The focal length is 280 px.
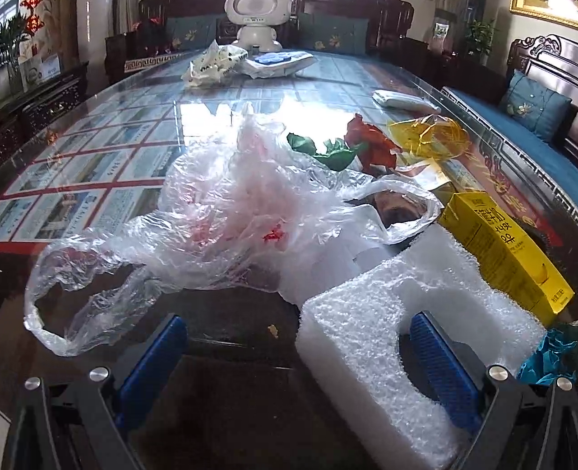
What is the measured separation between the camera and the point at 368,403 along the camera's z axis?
77 millimetres

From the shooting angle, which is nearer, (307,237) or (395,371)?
(395,371)

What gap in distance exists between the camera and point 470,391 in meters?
0.06

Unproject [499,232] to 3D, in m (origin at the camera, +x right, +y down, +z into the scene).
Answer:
(0.146, -0.002, 0.153)

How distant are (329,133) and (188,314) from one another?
0.28 metres

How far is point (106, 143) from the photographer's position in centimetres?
29.4

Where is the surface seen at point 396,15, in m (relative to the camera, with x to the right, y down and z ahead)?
(0.800, -1.675, 1.506)

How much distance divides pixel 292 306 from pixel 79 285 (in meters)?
0.12

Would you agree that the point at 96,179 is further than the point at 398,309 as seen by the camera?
Yes

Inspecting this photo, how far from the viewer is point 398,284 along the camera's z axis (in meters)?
0.11

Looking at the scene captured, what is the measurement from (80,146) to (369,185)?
0.38 metres

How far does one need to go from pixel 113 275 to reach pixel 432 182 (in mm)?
250

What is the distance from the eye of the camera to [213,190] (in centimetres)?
15.7

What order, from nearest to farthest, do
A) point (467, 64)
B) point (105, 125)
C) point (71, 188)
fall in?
point (71, 188), point (105, 125), point (467, 64)

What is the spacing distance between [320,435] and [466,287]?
0.09m

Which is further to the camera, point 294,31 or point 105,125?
point 294,31

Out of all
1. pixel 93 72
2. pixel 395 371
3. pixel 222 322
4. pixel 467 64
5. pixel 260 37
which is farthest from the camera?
pixel 93 72

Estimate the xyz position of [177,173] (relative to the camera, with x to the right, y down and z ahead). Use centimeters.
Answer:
(-6.9, -3.8, 15.9)

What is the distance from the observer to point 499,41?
1229mm

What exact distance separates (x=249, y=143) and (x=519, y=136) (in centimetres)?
128.6

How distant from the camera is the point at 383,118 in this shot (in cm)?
40.0

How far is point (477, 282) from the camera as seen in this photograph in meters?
0.10

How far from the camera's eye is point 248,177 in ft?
0.49
